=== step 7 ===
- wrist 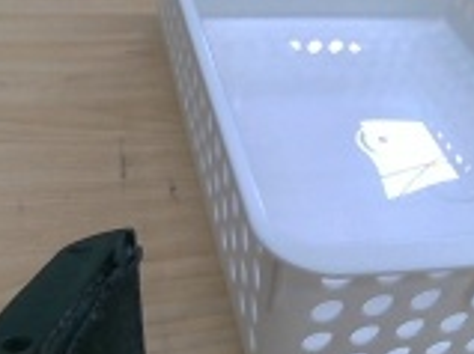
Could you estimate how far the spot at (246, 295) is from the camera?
0.200 meters
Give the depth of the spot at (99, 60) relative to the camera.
0.366 meters
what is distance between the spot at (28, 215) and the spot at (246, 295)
0.113 meters
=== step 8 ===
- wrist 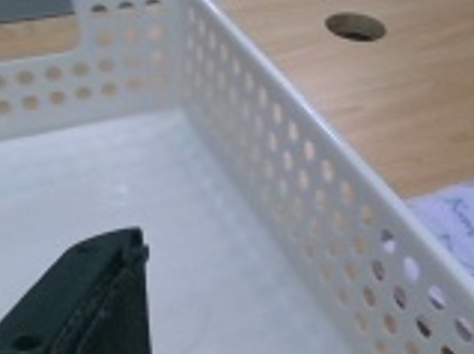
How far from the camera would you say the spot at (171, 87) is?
0.405 meters
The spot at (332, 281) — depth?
0.279 meters
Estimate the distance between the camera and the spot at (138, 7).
0.371 meters
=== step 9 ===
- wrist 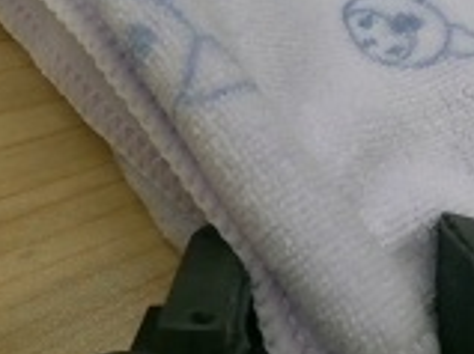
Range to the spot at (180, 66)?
0.084 meters
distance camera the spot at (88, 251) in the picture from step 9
0.113 meters
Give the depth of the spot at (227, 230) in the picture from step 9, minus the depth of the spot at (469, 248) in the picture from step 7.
-0.075 meters
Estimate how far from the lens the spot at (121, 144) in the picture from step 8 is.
0.384 meters
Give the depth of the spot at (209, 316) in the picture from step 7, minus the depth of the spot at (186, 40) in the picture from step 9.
0.150 meters
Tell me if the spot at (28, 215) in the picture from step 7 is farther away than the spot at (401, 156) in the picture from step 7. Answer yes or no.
no
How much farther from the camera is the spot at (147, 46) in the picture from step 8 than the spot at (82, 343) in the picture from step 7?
0.310 meters
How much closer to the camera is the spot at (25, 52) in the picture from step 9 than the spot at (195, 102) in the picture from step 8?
0.253 meters
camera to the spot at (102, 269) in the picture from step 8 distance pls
0.087 meters
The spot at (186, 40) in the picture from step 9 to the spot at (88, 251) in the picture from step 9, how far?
0.045 meters
